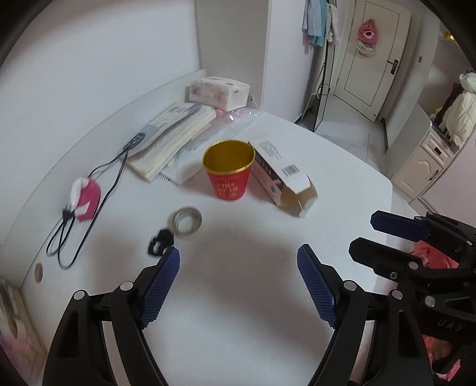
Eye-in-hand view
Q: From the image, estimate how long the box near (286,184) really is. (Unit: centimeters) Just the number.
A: 14.4
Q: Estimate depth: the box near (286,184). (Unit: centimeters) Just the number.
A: 24.2
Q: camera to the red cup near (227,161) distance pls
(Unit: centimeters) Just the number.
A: 27.5
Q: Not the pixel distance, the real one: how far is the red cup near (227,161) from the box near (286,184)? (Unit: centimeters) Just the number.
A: 9.7
